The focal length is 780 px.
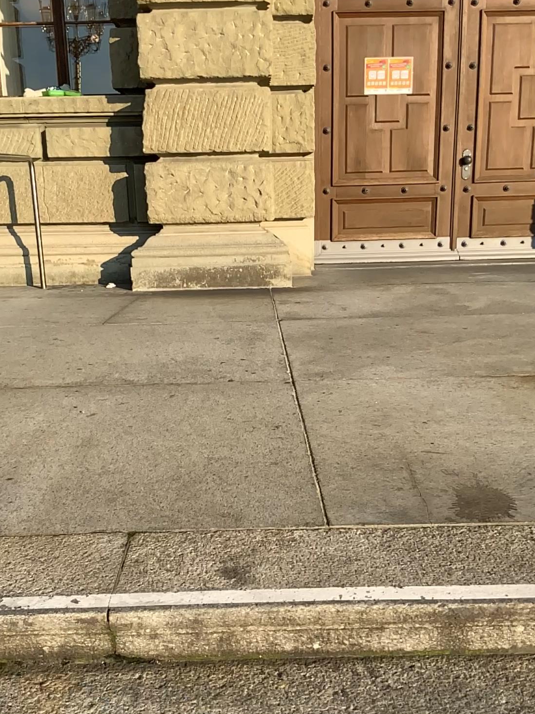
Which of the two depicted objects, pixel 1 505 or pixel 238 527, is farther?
pixel 1 505

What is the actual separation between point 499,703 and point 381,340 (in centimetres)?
251

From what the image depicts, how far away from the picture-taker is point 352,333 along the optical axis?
13.2 feet

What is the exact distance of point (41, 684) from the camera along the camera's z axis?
1.48m

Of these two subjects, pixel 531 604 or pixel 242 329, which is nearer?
pixel 531 604

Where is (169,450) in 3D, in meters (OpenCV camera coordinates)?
(-0.30, 0.29, 2.37)

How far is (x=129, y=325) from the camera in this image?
4.33 m

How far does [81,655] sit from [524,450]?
140 centimetres

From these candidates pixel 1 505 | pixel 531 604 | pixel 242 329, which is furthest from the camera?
pixel 242 329

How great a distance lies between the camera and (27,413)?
2761 mm

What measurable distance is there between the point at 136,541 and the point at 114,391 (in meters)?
1.31

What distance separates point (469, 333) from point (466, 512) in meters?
2.12

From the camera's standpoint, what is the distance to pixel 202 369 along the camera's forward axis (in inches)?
131

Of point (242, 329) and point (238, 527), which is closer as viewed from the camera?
point (238, 527)

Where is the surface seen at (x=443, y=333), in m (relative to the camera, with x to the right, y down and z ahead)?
(0.89, -0.12, 3.93)

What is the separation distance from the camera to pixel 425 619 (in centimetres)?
156

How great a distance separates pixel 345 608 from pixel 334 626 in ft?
0.20

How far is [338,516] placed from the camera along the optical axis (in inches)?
74.8

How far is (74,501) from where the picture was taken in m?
2.00

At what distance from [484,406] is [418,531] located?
41.2 inches

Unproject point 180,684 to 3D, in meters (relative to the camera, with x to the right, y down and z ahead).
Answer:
(-0.17, 0.63, 1.48)

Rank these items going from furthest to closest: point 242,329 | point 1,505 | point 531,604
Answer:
1. point 242,329
2. point 1,505
3. point 531,604

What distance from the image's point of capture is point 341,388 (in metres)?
3.02
